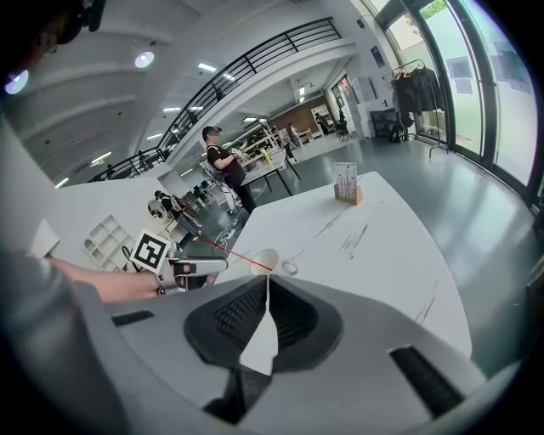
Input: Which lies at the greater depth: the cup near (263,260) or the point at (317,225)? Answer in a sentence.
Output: As for the cup near (263,260) and the point at (317,225), the farther away is the point at (317,225).
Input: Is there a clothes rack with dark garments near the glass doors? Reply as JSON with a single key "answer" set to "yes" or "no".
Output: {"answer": "yes"}
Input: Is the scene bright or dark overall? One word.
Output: Bright
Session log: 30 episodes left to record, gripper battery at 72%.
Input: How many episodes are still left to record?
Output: There are 30 episodes left to record.
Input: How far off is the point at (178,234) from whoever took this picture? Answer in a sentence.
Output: The estimated depth of the point at (178,234) from the camera is 329.1 centimeters.
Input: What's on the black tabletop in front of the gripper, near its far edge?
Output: The tabletop is white, not black, and a small upright sign or card in a holder stands near its far edge.
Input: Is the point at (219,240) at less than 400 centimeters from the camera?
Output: yes
